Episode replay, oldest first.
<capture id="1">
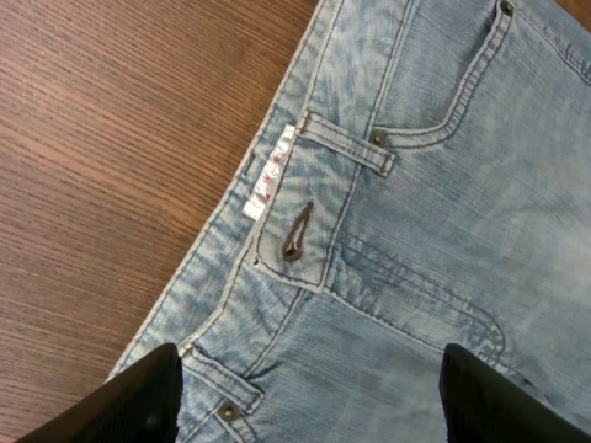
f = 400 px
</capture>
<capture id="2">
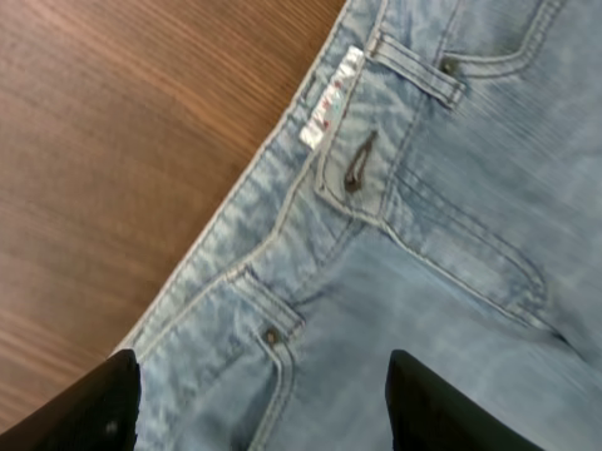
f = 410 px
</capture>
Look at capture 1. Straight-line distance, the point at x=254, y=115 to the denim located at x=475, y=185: 0.133 m.
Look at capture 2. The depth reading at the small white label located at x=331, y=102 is 0.202 m.
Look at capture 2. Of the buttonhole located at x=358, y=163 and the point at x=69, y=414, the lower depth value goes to the point at x=69, y=414.
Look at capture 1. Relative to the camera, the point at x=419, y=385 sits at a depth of 0.244 m.
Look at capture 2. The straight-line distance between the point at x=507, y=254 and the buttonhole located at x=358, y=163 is 0.110 m.
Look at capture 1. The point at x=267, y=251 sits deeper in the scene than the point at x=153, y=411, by 0.126 m.
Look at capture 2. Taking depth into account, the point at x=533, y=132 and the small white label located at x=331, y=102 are 0.120 m apart.
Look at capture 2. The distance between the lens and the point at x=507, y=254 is 0.247 m.
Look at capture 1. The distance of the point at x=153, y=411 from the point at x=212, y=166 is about 0.139 m.
